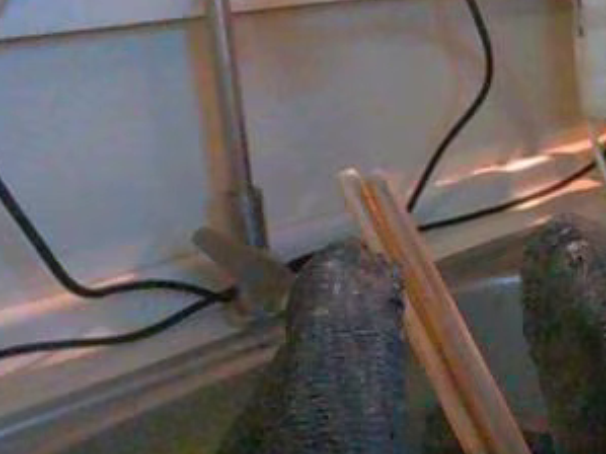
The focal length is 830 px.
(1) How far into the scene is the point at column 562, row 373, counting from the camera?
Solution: The depth is 8.0 centimetres.
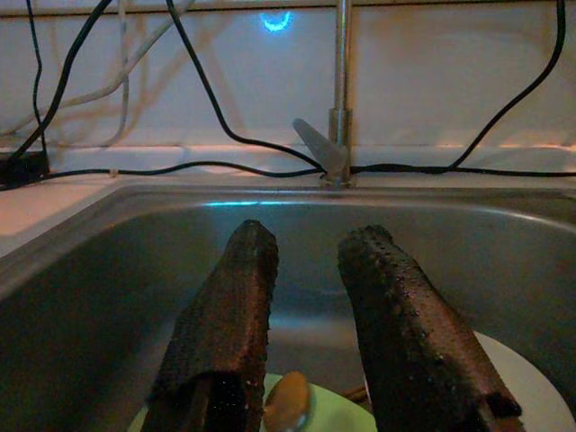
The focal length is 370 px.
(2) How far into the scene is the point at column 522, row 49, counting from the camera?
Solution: The depth is 40.7 centimetres.
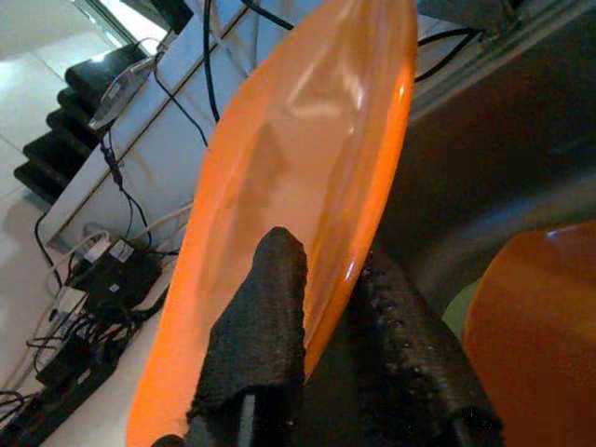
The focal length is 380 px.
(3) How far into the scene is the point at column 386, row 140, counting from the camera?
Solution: The depth is 7.7 centimetres.
